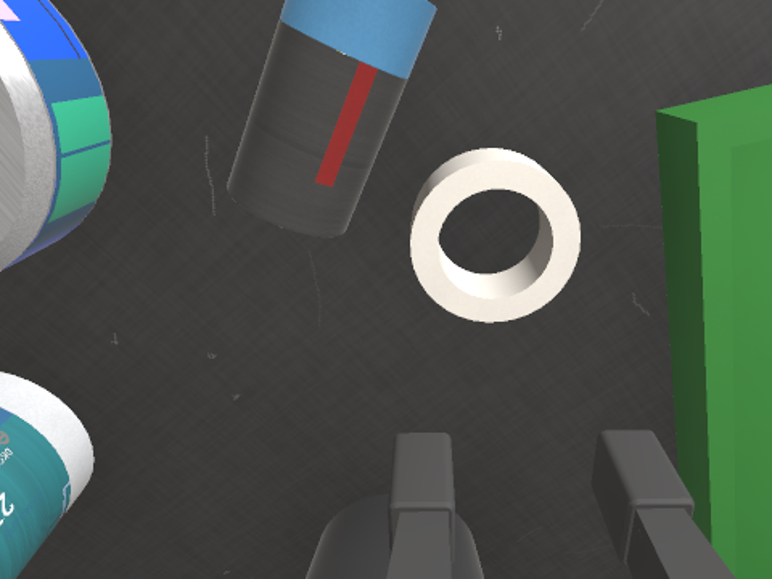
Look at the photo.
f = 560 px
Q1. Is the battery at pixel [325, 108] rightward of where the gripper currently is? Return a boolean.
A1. false

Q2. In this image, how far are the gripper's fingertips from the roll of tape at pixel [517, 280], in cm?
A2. 8.5cm

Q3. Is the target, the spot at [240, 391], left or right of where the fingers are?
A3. left

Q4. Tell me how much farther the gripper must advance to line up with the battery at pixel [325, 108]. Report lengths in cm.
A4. 6.2cm

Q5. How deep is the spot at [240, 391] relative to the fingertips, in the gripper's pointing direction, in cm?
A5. 9.4cm

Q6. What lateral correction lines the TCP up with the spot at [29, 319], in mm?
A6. 144mm left

